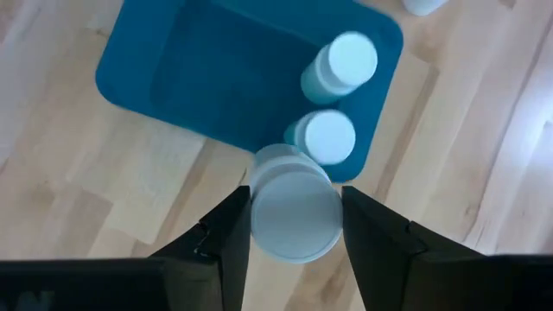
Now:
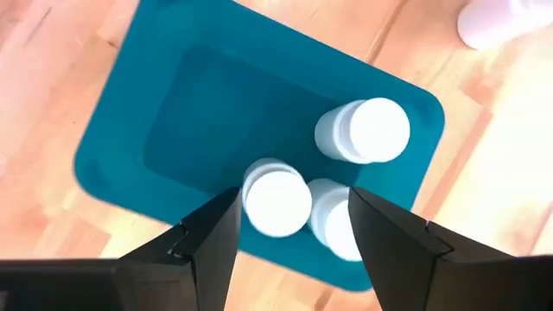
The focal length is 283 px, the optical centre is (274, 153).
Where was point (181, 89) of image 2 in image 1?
[166, 68]
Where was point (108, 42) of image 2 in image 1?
[97, 32]
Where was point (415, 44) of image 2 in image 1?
hidden
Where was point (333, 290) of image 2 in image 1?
hidden
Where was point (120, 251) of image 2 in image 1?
[123, 217]
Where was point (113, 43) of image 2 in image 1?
[102, 33]
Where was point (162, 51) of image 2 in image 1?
[147, 31]
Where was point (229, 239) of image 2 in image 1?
on the gripper
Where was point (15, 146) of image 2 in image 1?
[19, 129]
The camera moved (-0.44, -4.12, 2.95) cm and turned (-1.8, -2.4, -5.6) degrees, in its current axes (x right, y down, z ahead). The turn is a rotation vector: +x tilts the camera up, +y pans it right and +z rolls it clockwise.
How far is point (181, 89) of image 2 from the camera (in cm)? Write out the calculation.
Match in image 1: (166, 68)
Lens distortion: small
Corrected for the turn = (166, 68) rotated by (1.8, 2.4, 5.6) degrees = (187, 50)
Disparity in y = 50 - 89 = -39 px
Pixels from centre = 50 - 153 = -103 px
Depth = (focal length · move down - pixels from centre · move ahead) / disparity = (283 · (-4.12) - (-103) · 2.95) / (-39) = (-1165.96 - (-303.85)) / (-39) = -862.11 / (-39) = 22.1 cm
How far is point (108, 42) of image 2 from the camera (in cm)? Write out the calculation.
Match in image 1: (97, 32)
Lens distortion: small
Corrected for the turn = (97, 32) rotated by (1.8, 2.4, 5.6) degrees = (123, 8)
Disparity in y = 8 - 42 = -34 px
Pixels from centre = 8 - 153 = -145 px
Depth = (focal length · move down - pixels from centre · move ahead) / disparity = (283 · (-4.12) - (-145) · 2.95) / (-34) = (-1165.96 - (-427.75)) / (-34) = -738.21 / (-34) = 21.7 cm
